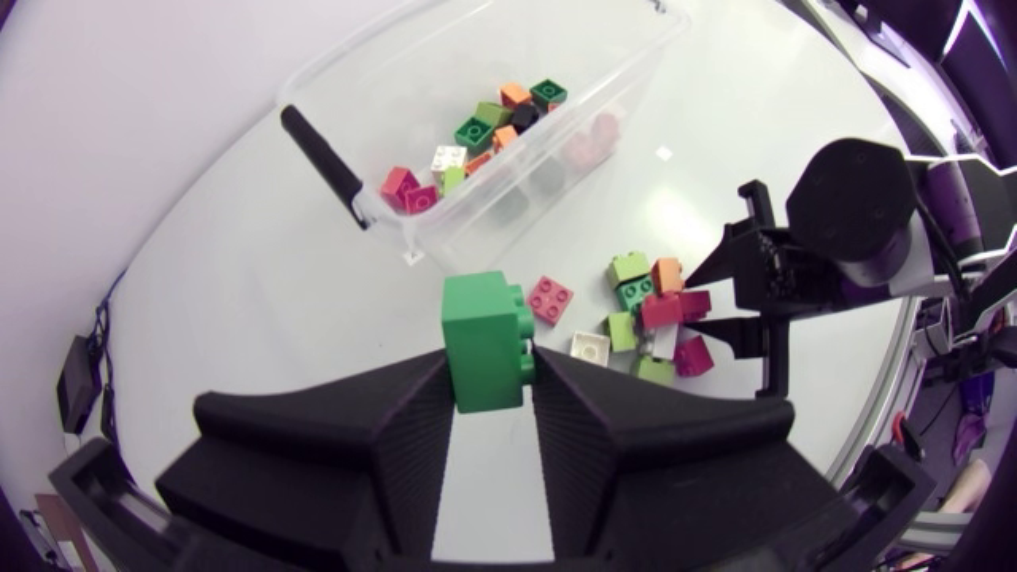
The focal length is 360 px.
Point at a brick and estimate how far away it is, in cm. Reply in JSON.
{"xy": [485, 337], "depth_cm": 9.6}
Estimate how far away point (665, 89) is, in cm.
39.7
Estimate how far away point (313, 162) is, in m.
0.179
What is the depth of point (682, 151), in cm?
36.2
